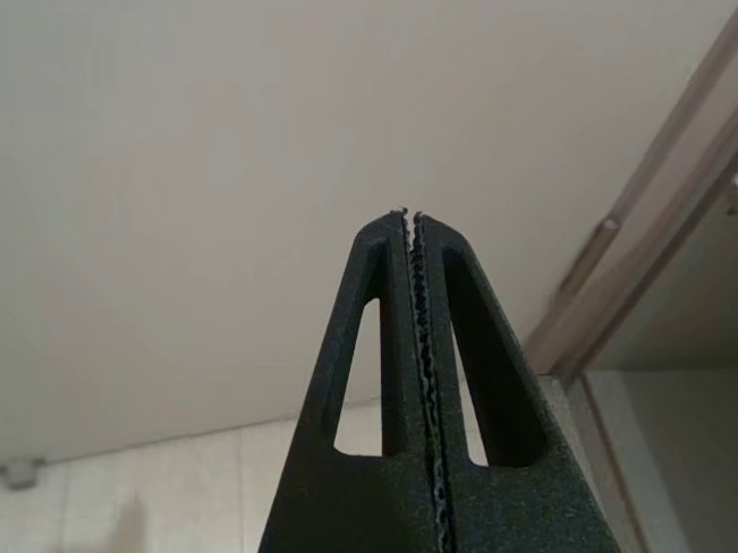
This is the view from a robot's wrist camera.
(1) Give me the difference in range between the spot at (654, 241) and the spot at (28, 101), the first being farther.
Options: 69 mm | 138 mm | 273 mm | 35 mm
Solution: 273 mm
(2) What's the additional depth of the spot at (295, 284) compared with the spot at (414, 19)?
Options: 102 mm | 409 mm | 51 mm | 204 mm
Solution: 204 mm
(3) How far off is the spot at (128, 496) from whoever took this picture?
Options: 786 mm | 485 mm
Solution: 786 mm
